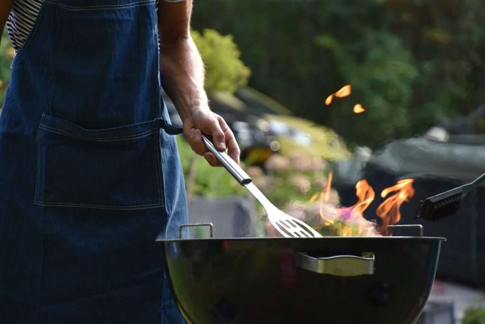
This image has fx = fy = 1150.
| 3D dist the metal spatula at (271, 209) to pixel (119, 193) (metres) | 0.34 |
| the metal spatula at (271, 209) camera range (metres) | 2.18 |
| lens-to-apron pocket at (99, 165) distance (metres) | 2.32 |
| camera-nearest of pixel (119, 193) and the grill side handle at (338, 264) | grill side handle at (338, 264) |
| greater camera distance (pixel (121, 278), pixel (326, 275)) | pixel (121, 278) |
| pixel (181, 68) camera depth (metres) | 2.55 |
